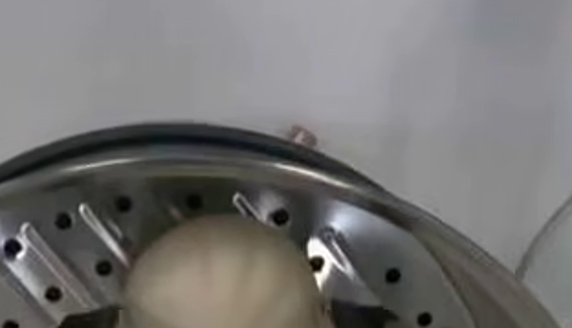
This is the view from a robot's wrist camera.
In camera coordinates, the bun at pixel [220, 297] has a depth of 0.232 meters.
Of the point at [532, 85] and the point at [17, 129], the camera is closer to the point at [17, 129].
Of the pair the point at [142, 222] and the point at [558, 182], the one farther out is the point at [558, 182].
Depth-wise, of the point at [567, 94] and the point at [0, 283], the nearer is the point at [0, 283].
The point at [321, 76] has a depth from the camera of 0.389 meters.
Straight-line distance, the bun at pixel [220, 297] to the point at [558, 182]: 0.287 meters.
